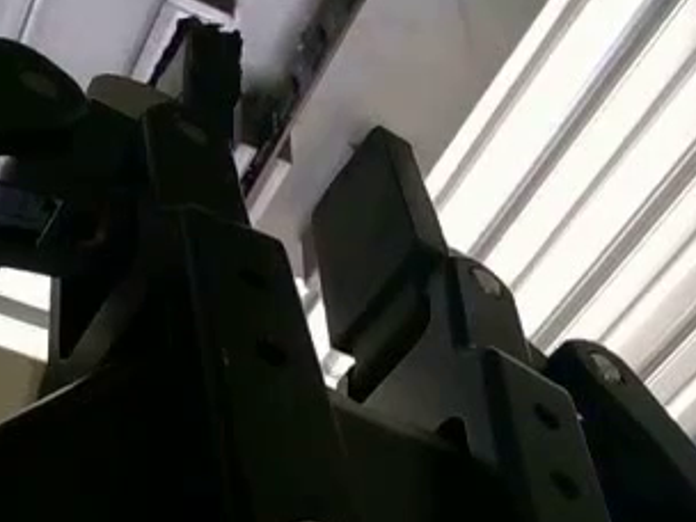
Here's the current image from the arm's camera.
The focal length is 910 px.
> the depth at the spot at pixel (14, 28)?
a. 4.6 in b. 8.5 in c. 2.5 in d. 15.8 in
b
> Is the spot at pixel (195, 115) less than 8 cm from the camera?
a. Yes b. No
b
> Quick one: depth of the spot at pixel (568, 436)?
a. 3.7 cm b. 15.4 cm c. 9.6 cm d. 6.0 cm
c
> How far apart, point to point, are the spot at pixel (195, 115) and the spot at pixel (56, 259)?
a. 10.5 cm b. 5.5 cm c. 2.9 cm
c
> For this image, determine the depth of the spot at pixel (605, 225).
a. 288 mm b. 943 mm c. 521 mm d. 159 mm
a
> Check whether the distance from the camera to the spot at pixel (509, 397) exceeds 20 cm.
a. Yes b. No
b
